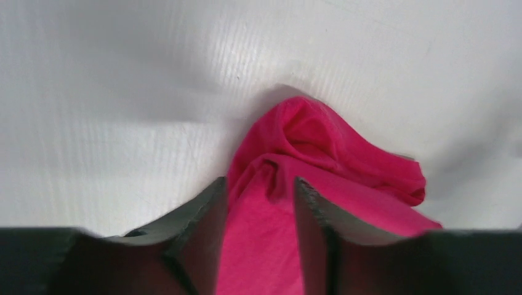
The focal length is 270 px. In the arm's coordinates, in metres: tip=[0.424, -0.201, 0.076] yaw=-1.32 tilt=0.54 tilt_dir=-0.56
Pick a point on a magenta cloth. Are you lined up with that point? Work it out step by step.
Magenta cloth: at (301, 142)
Going straight down, the gripper lands at: (230, 138)
Offset right in the picture ≈ 0.052 m
Offset up in the picture ≈ -0.007 m
Picture right, in the arm's axes = (cos(yaw), sin(yaw)) = (cos(-1.32), sin(-1.32)) = (0.248, -0.969)
Picture up, in the arm's axes = (-sin(yaw), cos(yaw)) = (0.969, 0.248)
Move = offset right × picture right + offset up × picture up = 0.052 × (0.248, -0.969) + (-0.007) × (0.969, 0.248) = (0.006, -0.052) m
Goal = tip + move = (0.424, -0.201) + (0.006, -0.052) = (0.430, -0.253) m
Length of the move = √(0.006² + (-0.052)²) = 0.052 m
Lined up (within 0.02 m)? 0.052 ≥ 0.02, so no
